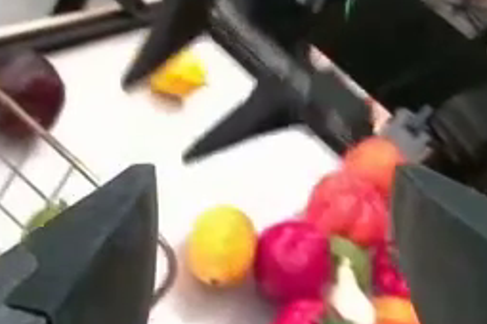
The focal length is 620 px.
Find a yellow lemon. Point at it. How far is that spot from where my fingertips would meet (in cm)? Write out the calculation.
Where the fingertips would meet: at (275, 196), depth ≈ 11.0 cm
Yellow lemon: at (222, 241), depth ≈ 48.2 cm
Ahead = object depth − fingertip depth = 48.2 − 11.0 = 37.2 cm
Right of the fingertips ≈ -0.7 cm
Down from the fingertips ≈ 10.0 cm
Distance = √(ahead² + right² + down²) = √(37.2² + (-0.7)² + 10.0²) = 38.5 cm
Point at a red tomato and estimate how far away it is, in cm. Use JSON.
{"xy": [346, 208], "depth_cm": 58.4}
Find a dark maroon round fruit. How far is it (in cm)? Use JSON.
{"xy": [23, 73], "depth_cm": 47.9}
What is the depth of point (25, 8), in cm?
209.6
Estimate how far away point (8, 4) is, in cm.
206.3
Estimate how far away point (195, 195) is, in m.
0.564
